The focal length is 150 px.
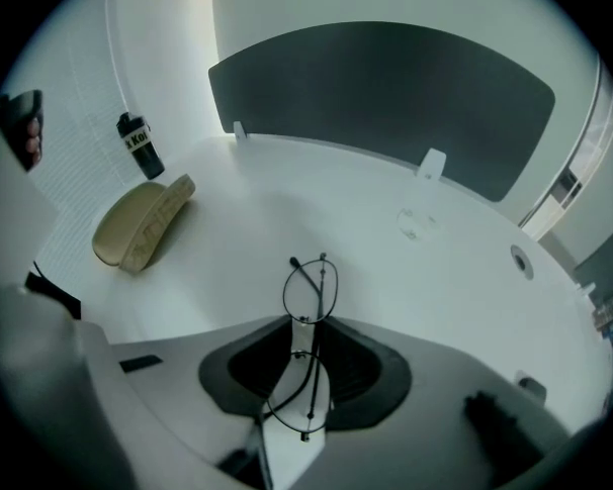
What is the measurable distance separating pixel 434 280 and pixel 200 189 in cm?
32.7

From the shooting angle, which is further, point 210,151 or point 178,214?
point 210,151

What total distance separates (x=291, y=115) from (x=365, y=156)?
20.0 centimetres

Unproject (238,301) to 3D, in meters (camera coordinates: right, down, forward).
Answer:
(-0.053, 0.045, 0.111)

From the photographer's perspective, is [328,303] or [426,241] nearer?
[328,303]

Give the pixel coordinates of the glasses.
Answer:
(308, 299)

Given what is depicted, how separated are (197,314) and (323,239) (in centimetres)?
12.7

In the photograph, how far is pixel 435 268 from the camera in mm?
119

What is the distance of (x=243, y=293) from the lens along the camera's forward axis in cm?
11.5

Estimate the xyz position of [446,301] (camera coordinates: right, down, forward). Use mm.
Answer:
(120, 50, 99)

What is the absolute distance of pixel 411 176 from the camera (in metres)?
0.220

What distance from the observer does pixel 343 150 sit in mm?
281

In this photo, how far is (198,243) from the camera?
0.147m

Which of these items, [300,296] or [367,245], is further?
[367,245]

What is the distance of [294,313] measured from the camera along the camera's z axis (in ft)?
0.358

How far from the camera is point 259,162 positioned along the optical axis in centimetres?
25.3

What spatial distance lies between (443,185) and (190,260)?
39.2cm

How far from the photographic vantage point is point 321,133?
0.291 metres
